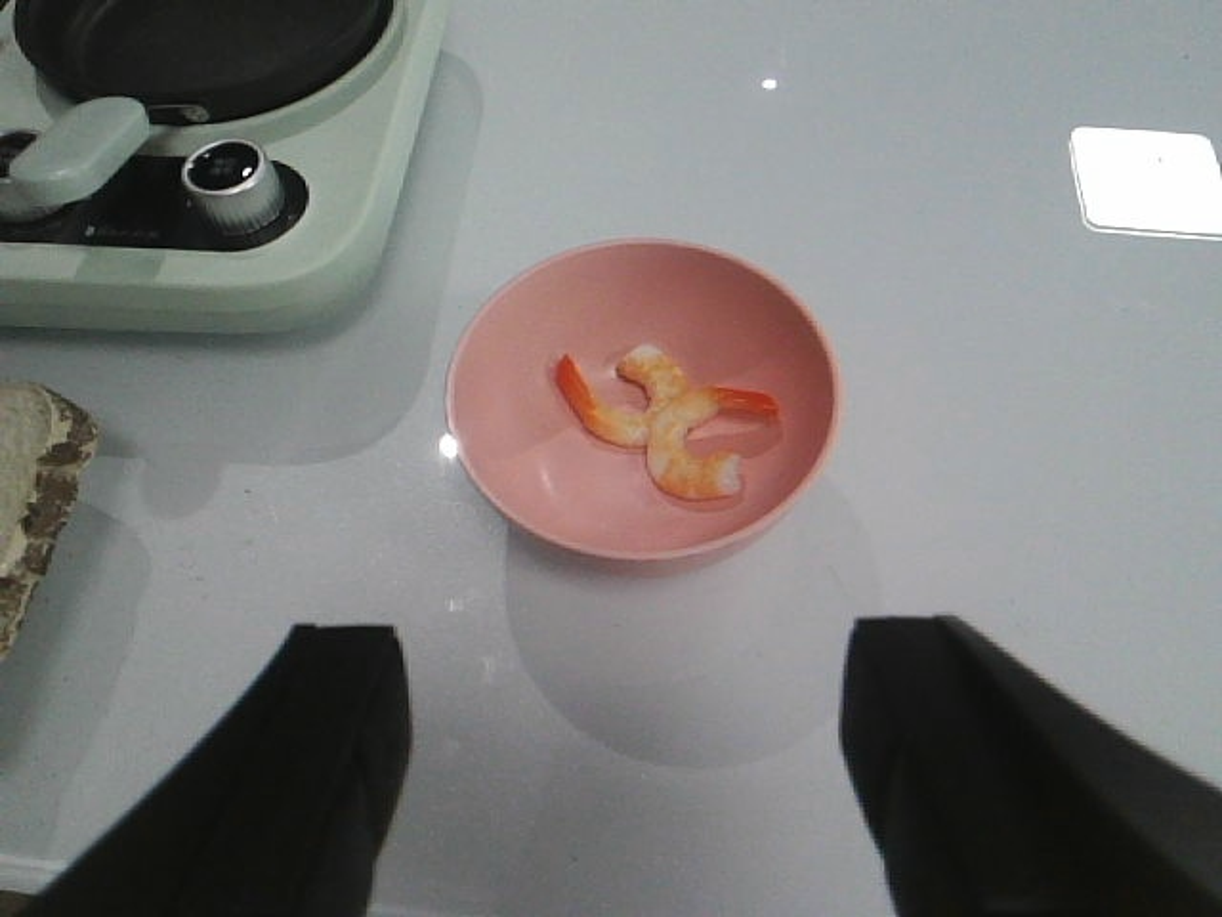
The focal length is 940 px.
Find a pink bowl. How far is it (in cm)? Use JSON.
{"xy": [736, 329], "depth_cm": 36.0}
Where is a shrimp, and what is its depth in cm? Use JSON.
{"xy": [690, 476], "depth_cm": 34.8}
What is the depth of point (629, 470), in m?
0.358
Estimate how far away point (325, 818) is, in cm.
7.9
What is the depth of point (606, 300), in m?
0.365
